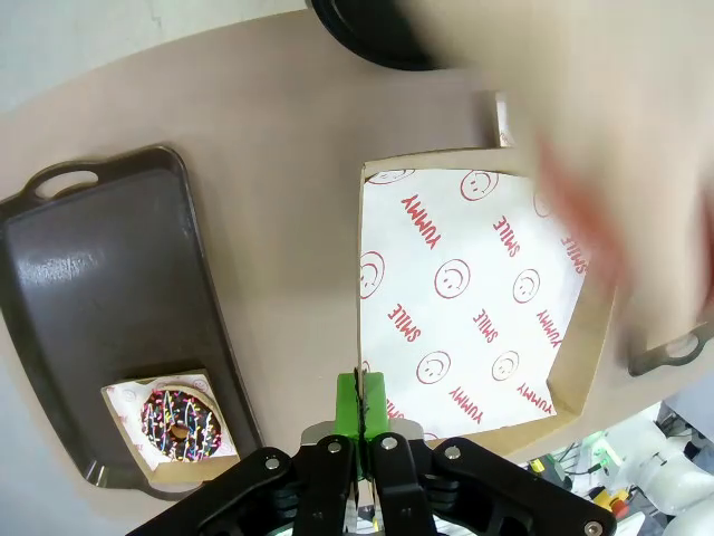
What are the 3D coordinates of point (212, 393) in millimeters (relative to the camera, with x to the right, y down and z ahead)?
(-151, 126, 392)

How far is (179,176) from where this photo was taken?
35.1 centimetres

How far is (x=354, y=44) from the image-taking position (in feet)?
1.088

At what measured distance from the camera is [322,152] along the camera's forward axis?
365 millimetres

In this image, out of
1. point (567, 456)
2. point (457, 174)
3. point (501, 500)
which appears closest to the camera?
point (501, 500)

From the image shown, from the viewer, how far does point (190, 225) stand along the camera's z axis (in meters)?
0.366

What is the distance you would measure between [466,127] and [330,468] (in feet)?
1.178

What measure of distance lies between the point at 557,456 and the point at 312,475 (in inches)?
31.28

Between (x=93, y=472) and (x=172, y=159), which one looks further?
(x=93, y=472)

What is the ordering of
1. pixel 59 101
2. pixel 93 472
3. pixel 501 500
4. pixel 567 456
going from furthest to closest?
1. pixel 567 456
2. pixel 93 472
3. pixel 59 101
4. pixel 501 500

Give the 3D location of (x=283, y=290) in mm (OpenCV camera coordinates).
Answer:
(-73, 17, 398)

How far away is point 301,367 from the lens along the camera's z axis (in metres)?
0.424

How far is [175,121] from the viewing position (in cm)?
34.0

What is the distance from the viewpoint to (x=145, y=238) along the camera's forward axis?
0.364 metres

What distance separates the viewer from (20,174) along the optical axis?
327 millimetres

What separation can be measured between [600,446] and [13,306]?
1048 millimetres

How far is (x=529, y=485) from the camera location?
0.081m

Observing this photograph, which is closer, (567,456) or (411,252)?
(411,252)

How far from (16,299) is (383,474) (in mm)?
491

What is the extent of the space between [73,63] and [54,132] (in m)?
0.076

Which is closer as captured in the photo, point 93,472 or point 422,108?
point 422,108

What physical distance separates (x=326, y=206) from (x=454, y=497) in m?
0.317

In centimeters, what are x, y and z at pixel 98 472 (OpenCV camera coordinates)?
(-35.9, 27.7, 43.1)
